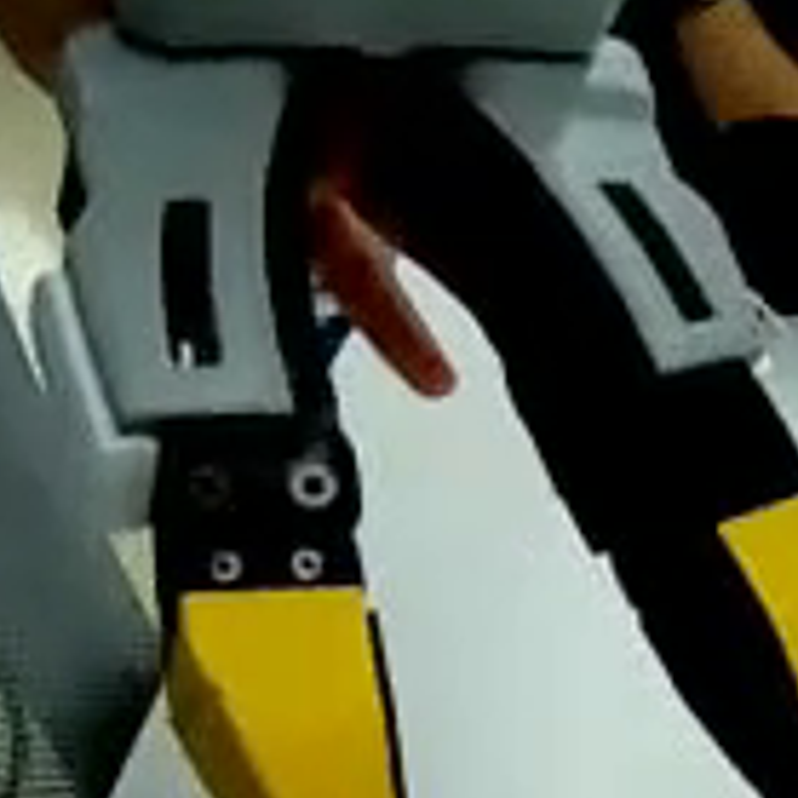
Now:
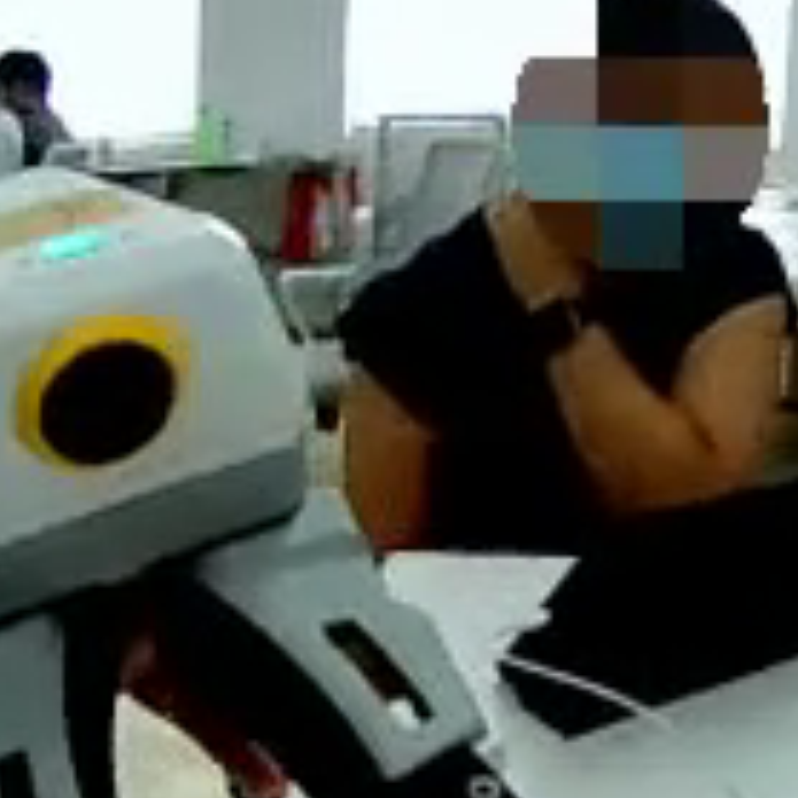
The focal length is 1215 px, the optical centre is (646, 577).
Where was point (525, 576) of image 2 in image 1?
hidden
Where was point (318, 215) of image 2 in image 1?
out of view
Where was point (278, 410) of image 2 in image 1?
moved
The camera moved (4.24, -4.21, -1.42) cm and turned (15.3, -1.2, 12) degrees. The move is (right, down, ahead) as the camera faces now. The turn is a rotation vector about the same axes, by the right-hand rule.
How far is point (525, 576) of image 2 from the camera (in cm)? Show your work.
Same point in image 1: hidden, so can't triangulate
Estimated depth: about 78.7 cm
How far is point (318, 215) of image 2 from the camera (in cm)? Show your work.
Same point in image 1: out of view, so can't triangulate
Estimated depth: about 422.7 cm
